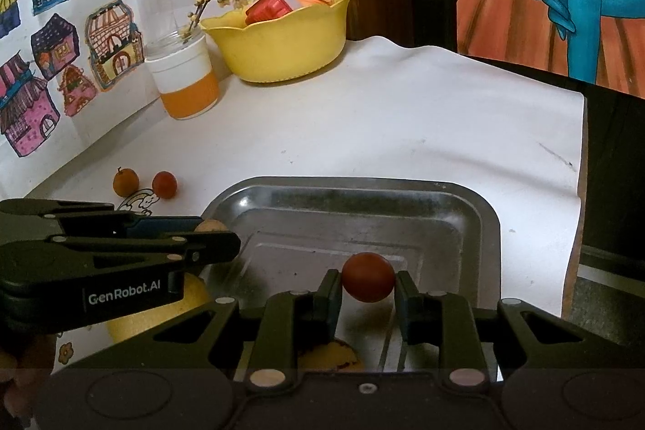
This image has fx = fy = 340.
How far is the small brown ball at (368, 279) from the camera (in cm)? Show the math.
Real size ≈ 2.2 cm
Endpoints: (368, 252), (368, 302)
Size in the image = 302 - 252 = 50 px
Distance from the camera = focal length * real size / size in the image = 340 * 2.2 / 50 = 15.0 cm
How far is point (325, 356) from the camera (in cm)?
11.0
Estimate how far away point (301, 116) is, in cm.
35.2
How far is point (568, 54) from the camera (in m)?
0.547
